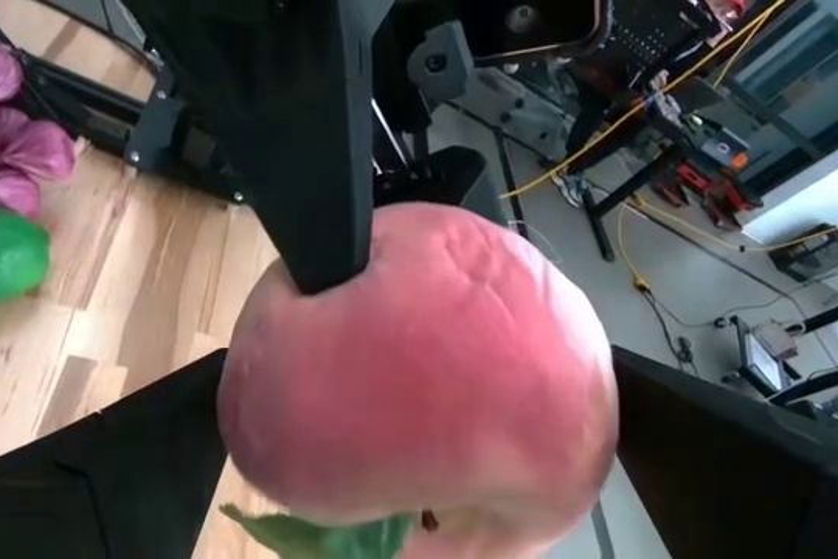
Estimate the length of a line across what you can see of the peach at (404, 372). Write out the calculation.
Actual size: about 7.0 cm
Opposite edges: (245, 307), (611, 457)
Size in the image = sqrt((611 - 245)^2 + (457 - 307)^2) = 396 px
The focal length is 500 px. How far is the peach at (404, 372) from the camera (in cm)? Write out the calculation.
Distance = focal length * actual size / size in the image = 500 * 7.0 / 396 = 8.8 cm
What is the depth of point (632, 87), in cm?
221.6
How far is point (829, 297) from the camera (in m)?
4.37
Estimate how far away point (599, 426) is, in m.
0.08
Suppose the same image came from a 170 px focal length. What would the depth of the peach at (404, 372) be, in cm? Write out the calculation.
Distance = focal length * actual size / size in the image = 170 * 7.0 / 396 = 3.0 cm
